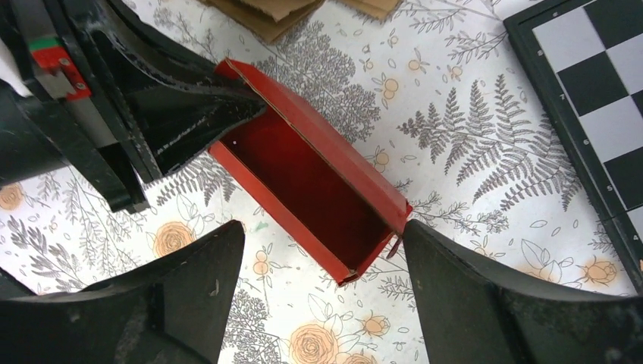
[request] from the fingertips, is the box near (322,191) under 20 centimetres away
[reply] Yes
